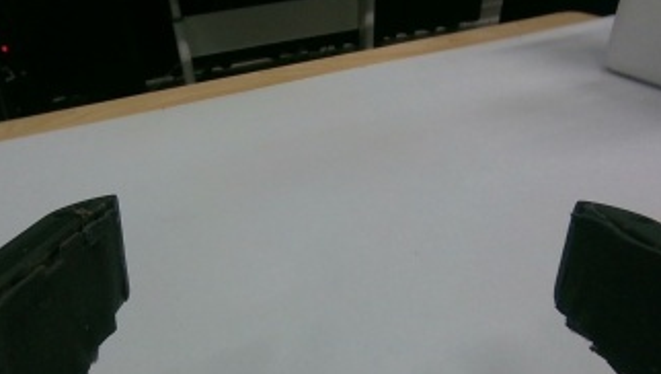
The spot at pixel (592, 33) appears at a camera distance of 519 mm.
Of the spot at pixel (458, 171) and the spot at pixel (261, 354), the one in front from the camera's view is the spot at pixel (261, 354).
Looking through the camera, the spot at pixel (623, 70) is about 412 mm away.
The camera is separated from the spot at pixel (111, 280) by 81 mm.
The extra depth of the spot at pixel (565, 169) over the spot at pixel (259, 303) is 89 mm.
The direct distance between the spot at pixel (261, 354) and the spot at pixel (458, 171) works out to 176 mm.
The spot at pixel (111, 280) lies at a distance from the spot at pixel (259, 303) of about 129 mm.
Measured point to point, the spot at pixel (565, 169) and the spot at pixel (592, 33) are 311 mm apart.
